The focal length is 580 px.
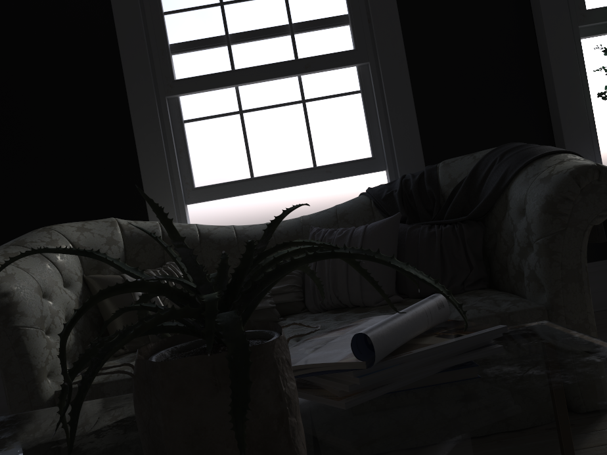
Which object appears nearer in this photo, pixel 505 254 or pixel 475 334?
pixel 475 334

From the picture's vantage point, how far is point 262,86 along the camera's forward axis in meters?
3.92

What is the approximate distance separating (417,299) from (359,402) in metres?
1.95

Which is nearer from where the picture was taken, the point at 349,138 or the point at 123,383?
the point at 123,383

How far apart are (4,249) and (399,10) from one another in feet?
9.45

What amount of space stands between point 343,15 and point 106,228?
6.83 ft

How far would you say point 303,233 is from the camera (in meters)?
3.30

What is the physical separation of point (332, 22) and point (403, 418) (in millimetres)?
3423

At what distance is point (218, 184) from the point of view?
12.8ft

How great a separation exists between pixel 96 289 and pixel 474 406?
2.36 m

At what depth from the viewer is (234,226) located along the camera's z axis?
3.41 meters

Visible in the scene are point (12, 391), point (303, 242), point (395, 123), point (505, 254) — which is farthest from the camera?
point (395, 123)

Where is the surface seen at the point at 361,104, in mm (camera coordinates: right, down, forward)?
(392, -832, 3933)

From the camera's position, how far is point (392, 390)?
37.3 inches

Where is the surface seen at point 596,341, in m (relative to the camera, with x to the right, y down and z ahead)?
(0.56, 0.22, 1.12)

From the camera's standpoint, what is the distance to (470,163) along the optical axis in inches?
120

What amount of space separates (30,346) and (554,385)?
2033 mm

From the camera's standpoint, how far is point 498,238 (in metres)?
2.79

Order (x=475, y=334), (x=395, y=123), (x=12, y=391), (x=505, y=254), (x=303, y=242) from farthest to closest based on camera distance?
(x=395, y=123), (x=505, y=254), (x=12, y=391), (x=475, y=334), (x=303, y=242)

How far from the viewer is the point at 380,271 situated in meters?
2.84

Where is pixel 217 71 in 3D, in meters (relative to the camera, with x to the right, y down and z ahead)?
(-0.57, -1.04, 3.87)

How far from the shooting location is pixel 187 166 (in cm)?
388

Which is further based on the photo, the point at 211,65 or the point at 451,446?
the point at 211,65
